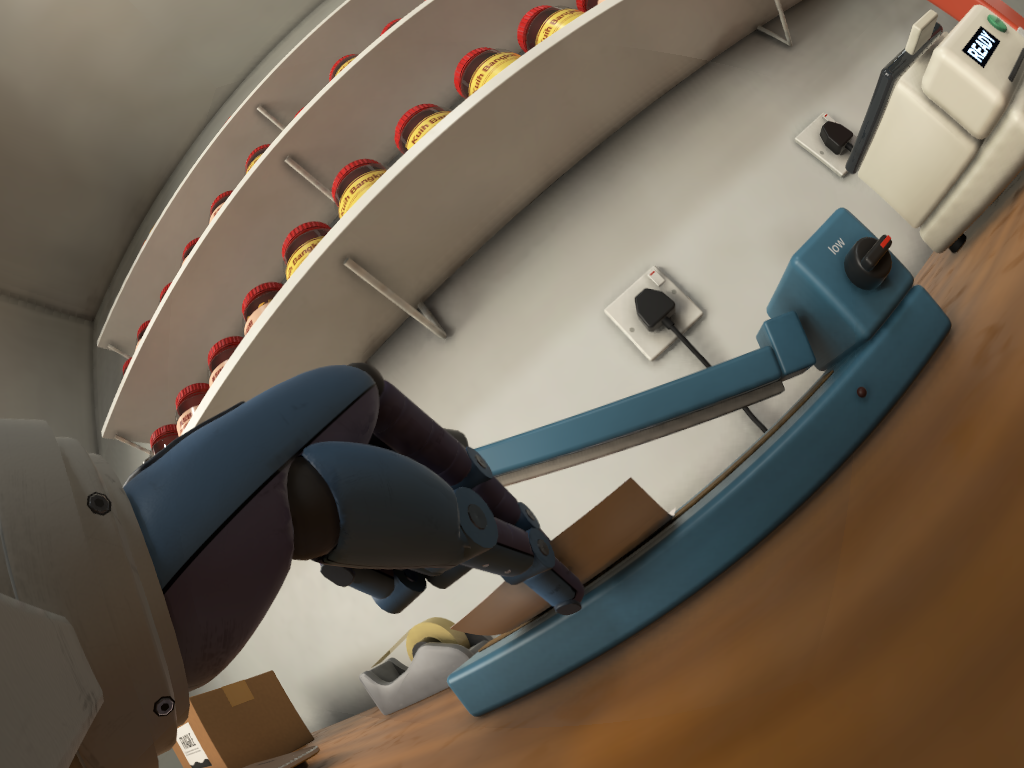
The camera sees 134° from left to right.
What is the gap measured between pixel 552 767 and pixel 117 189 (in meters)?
2.095

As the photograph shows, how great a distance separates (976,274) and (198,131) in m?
2.071

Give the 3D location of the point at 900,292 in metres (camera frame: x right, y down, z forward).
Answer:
(0.183, -0.043, 0.145)

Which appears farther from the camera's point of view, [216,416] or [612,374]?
[612,374]

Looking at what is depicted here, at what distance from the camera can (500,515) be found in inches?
6.50

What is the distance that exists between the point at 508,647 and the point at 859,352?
217mm

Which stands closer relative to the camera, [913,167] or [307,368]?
[913,167]

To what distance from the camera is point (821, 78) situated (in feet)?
1.457

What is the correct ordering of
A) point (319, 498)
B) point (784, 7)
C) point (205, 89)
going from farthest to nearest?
point (205, 89) > point (784, 7) > point (319, 498)

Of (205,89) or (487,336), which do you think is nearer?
(487,336)

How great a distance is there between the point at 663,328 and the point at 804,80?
0.494 m

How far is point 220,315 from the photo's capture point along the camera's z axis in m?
0.719

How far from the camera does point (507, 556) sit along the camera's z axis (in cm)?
13.4

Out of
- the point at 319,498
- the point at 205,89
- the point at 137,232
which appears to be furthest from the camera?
the point at 137,232

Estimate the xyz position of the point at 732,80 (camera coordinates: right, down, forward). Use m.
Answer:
(0.339, -0.467, 0.500)

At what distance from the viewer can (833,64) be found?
0.437 m

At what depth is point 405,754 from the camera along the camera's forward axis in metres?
0.179

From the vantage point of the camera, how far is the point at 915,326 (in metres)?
0.140

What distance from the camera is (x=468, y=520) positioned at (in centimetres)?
12.0

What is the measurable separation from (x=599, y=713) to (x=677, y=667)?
30 millimetres

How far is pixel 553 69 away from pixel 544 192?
192 mm

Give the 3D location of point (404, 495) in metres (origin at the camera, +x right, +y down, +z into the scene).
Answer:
(-0.024, 0.025, 0.093)

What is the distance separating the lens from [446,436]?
15.3 cm
